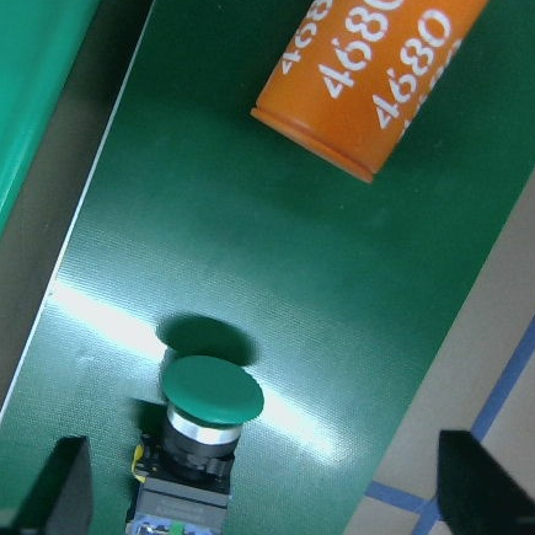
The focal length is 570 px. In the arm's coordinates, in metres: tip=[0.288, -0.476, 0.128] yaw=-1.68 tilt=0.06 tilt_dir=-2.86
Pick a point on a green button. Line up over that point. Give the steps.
Green button: at (208, 388)
Spot straight below the gripper: (245, 367)
Offset right in the image ≈ -0.014 m
Offset up in the image ≈ -0.003 m
Image right, in the arm's axes = (cos(yaw), sin(yaw)) = (cos(-1.68), sin(-1.68)) = (-0.109, -0.994)
Image up, in the arm's axes = (-sin(yaw), cos(yaw)) = (0.994, -0.109)
Move = offset right * image right + offset up * image up = -0.014 * (-0.109, -0.994) + (-0.003) * (0.994, -0.109) = (-0.001, 0.014) m
Target = tip + move = (0.288, -0.476) + (-0.001, 0.014) = (0.287, -0.462) m
Distance to move = sqrt((-0.001)^2 + 0.014^2) = 0.014 m
Lined up before the move (within 0.02 m)? 0.014 < 0.02, so yes
